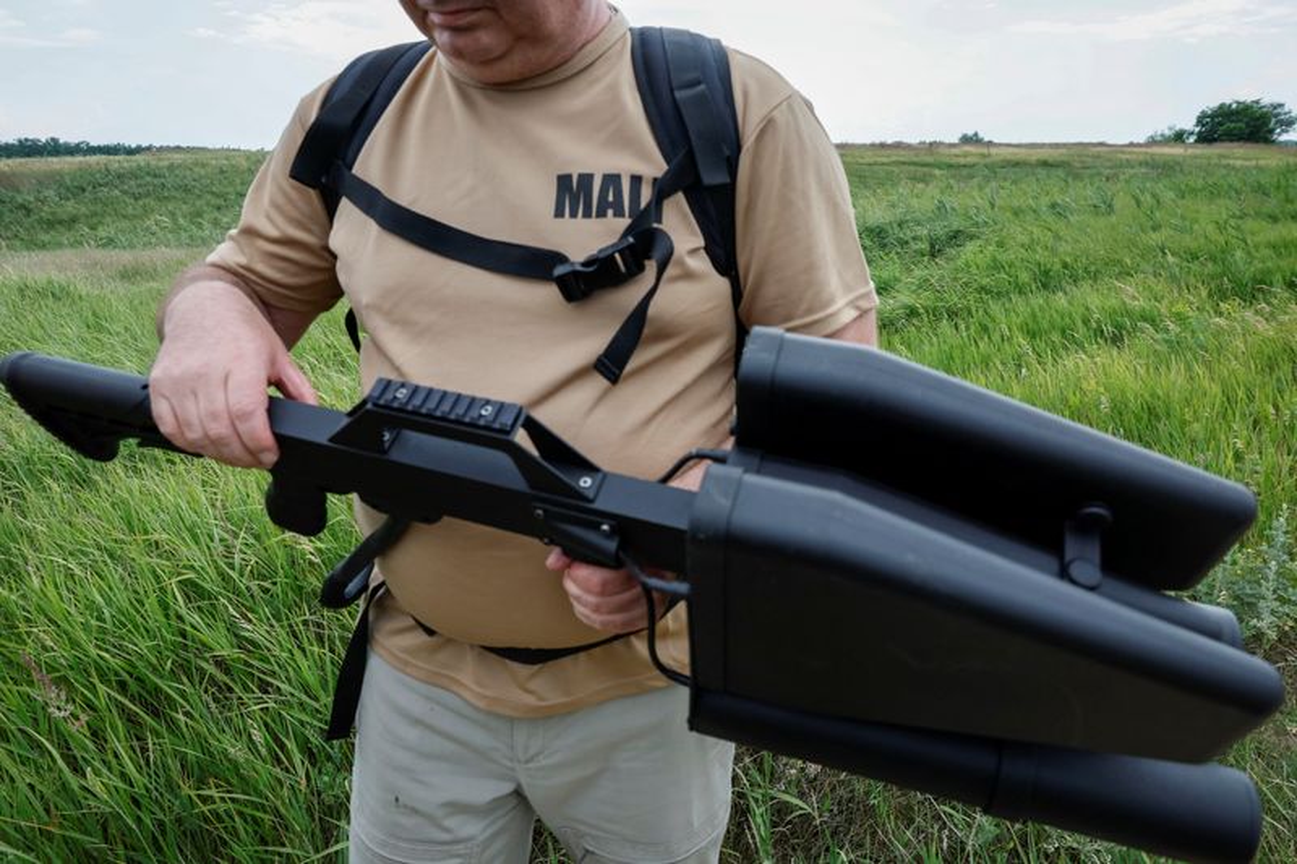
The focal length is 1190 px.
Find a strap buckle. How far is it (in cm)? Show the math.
Location: (600, 269)
Opposite edges: (558, 287), (641, 253)
Span in pixels = √((641 − 558)² + (287 − 253)²) = 90 px
Actual span ≈ 9.0 cm
Depth = focal length × actual span ÷ span in pixels = 1190 × 9.0 ÷ 90 = 119.0 cm
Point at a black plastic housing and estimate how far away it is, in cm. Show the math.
Location: (960, 568)
Opposite edges: (707, 480), (1281, 680)
Span in pixels = √((1281 − 707)² + (680 − 480)²) = 608 px
Actual span ≈ 43.2 cm
Depth = focal length × actual span ÷ span in pixels = 1190 × 43.2 ÷ 608 = 84.6 cm
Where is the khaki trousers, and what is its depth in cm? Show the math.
Location: (529, 778)
Opposite edges: (354, 769), (727, 788)
Span in pixels = √((727 − 354)² + (788 − 769)²) = 373 px
Actual span ≈ 44.3 cm
Depth = focal length × actual span ÷ span in pixels = 1190 × 44.3 ÷ 373 = 141.3 cm
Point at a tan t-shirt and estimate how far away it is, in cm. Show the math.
Location: (540, 336)
Opposite edges: (453, 686), (623, 20)
Span in pixels = √((623 − 453)² + (686 − 20)²) = 687 px
Actual span ≈ 72.8 cm
Depth = focal length × actual span ÷ span in pixels = 1190 × 72.8 ÷ 687 = 126.1 cm
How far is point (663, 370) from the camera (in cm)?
124.4
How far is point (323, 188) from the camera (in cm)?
136.7
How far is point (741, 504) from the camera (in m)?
0.81
